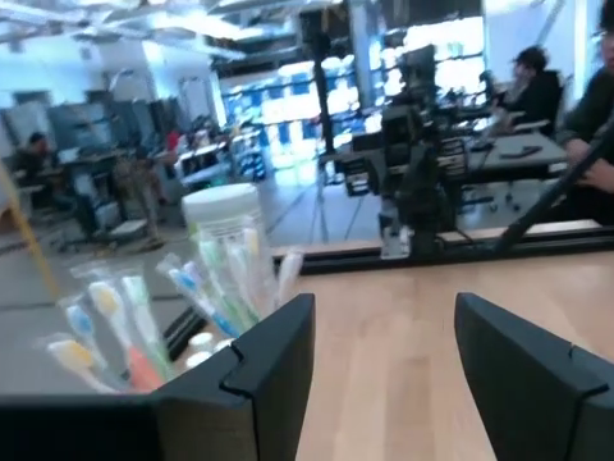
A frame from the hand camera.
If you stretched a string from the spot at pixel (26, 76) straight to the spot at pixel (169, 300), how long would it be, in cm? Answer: About 332.6 cm
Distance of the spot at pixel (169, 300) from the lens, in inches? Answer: About 117.6 in
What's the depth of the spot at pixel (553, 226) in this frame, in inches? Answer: About 31.0 in
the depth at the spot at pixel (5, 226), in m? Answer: About 4.949 m
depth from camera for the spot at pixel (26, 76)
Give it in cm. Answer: About 462.6 cm
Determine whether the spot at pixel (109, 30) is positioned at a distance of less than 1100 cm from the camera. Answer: Yes
